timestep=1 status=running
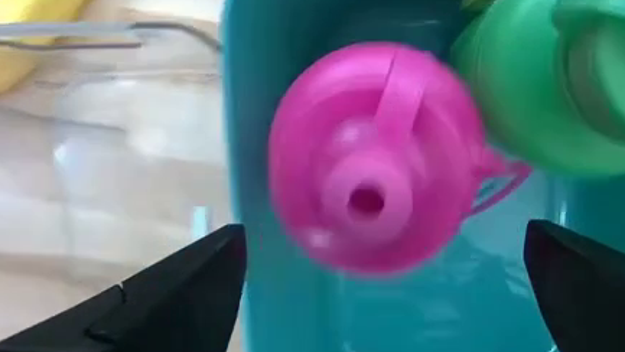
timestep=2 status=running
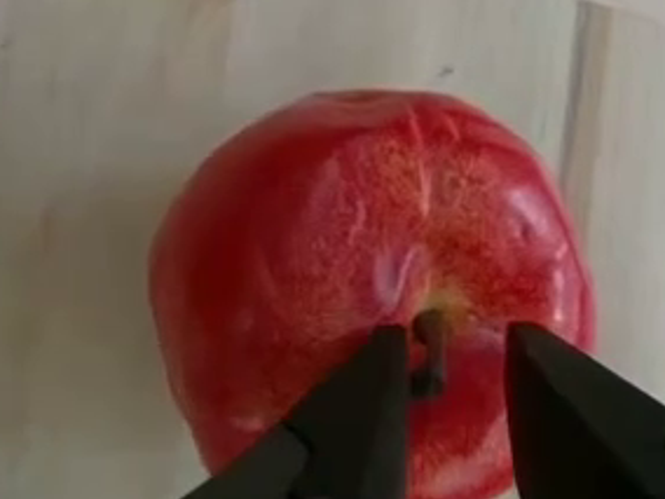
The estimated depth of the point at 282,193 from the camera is 11.0 cm.
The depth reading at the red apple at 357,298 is 11.0 cm.
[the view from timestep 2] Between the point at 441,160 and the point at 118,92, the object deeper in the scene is the point at 118,92.
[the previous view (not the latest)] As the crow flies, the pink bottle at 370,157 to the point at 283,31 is 11.8 cm.
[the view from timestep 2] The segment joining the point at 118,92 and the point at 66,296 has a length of 4.5 cm.
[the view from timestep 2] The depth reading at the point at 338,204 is 10.9 cm.
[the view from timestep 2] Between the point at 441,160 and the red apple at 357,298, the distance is 2.4 cm.
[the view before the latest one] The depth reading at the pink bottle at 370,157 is 11.3 cm.
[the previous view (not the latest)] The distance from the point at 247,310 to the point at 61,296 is 22.0 cm.
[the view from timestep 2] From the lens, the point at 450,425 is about 11.4 cm away.
